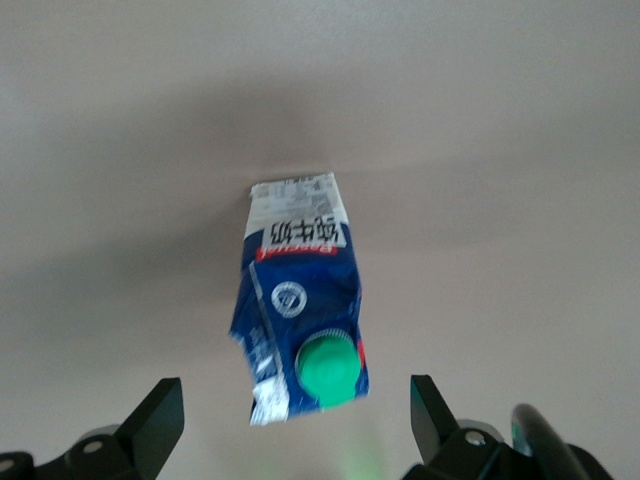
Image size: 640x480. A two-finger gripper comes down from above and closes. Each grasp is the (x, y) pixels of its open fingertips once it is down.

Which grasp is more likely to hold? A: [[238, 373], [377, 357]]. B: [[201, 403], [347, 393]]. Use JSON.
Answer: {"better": "A", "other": "slips"}

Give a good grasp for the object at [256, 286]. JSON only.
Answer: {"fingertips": [[225, 337], [377, 319]]}

